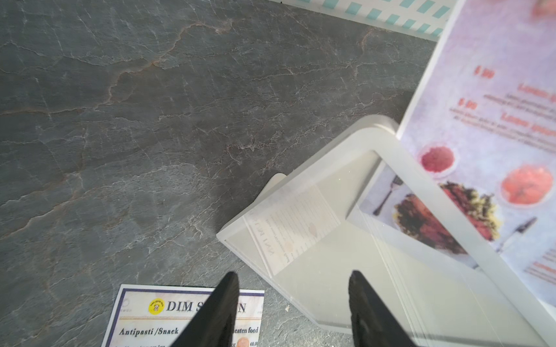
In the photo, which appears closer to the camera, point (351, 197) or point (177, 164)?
point (351, 197)

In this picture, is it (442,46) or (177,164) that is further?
(177,164)

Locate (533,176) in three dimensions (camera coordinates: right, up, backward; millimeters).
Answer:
(104, -1, -82)

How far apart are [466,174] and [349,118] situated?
28.9 centimetres

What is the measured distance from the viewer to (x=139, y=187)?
23.7 centimetres

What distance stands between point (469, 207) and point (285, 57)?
12.42 inches

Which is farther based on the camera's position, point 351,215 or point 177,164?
point 177,164

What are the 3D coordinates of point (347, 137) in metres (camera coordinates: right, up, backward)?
(0.031, 0.015, -0.092)

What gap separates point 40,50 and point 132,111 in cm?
9.6

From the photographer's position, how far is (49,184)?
214 millimetres

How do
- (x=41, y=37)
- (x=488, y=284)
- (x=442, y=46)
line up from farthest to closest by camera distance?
(x=41, y=37) → (x=488, y=284) → (x=442, y=46)

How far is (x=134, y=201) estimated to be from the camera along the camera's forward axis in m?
0.233

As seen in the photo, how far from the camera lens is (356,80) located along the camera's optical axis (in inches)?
15.19

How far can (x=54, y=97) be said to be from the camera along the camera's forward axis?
22.6 cm

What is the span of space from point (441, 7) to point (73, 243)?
0.761m

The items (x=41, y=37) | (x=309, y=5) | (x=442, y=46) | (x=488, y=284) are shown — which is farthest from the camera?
(x=309, y=5)

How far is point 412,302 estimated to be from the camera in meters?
0.146

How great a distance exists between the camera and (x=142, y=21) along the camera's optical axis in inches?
10.60

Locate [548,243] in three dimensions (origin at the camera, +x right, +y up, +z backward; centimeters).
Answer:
(11.7, -2.8, -8.9)

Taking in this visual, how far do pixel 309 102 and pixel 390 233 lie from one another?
259mm

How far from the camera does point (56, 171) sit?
0.711 feet

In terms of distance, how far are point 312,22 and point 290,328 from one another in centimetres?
44.0

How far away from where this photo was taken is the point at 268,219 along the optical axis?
0.560 ft
